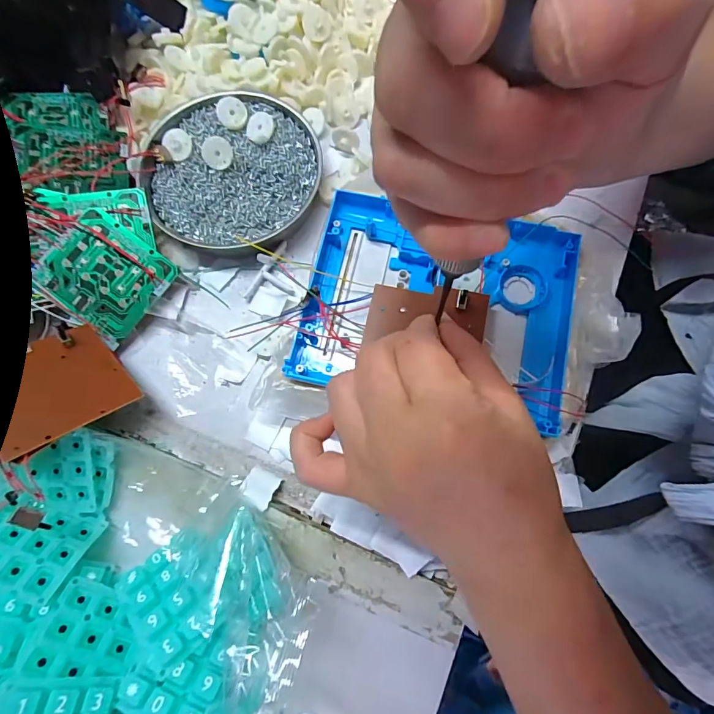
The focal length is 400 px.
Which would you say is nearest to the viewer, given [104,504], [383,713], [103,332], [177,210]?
[383,713]

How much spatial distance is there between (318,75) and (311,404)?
0.901 ft

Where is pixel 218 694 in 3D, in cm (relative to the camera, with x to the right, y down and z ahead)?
(-6.7, 16.3, 19.5)

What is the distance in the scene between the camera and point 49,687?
0.188m

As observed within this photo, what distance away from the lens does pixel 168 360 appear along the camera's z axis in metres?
0.291

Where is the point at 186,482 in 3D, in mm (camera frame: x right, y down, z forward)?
(-111, 82, 263)

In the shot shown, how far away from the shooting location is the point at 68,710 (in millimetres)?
187

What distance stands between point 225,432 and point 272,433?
3.3 cm

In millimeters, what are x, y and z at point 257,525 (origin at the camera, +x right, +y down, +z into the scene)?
(-62, 104, 249)

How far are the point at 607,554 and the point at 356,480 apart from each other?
0.260 meters

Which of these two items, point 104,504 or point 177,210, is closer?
point 104,504

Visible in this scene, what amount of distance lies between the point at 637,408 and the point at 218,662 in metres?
0.328

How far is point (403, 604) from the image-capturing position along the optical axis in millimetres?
235

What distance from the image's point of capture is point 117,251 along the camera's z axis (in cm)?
28.0

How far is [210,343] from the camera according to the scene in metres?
0.293

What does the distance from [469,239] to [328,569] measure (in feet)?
0.692

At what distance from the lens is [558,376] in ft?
0.792

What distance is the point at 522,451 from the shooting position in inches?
6.18

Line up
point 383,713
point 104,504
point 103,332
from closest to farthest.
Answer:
point 383,713, point 104,504, point 103,332

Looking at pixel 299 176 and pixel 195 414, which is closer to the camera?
pixel 195 414

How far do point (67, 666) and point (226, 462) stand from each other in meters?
0.123

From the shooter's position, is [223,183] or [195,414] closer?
[195,414]

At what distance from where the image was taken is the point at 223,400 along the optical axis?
282 mm
